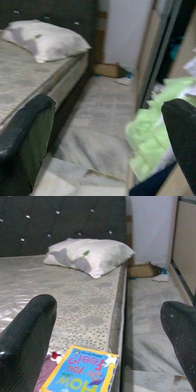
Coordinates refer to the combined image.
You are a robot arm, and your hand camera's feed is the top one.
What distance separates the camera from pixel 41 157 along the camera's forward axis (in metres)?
0.083

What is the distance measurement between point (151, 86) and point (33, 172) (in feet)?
3.412

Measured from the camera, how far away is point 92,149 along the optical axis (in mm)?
1013

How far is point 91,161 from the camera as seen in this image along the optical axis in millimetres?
948

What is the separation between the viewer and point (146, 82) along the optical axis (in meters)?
1.064

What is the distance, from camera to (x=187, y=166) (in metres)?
0.079

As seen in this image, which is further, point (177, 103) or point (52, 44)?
point (52, 44)

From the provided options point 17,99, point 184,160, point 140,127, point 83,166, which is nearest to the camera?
point 184,160

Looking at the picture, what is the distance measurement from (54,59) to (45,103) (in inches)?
39.92

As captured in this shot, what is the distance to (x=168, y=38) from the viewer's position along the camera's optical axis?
2.963 ft

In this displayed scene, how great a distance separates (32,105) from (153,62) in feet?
3.312

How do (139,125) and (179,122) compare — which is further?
(139,125)

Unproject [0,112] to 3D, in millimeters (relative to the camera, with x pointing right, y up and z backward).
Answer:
(-362, -53, -623)

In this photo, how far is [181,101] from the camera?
0.092m

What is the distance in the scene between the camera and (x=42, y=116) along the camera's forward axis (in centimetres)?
7.9

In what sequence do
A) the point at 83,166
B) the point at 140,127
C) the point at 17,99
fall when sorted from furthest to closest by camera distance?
the point at 83,166 > the point at 140,127 > the point at 17,99

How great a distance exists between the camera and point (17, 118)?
68 mm

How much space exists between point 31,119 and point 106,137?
106.5 cm

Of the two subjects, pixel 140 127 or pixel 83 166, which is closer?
pixel 140 127

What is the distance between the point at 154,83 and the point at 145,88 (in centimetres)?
7.5

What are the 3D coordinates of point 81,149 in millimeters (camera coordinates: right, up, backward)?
(-97, -307, -1010)

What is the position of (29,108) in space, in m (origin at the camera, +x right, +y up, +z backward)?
(-0.031, -0.004, -0.075)

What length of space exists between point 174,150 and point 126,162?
0.942 meters
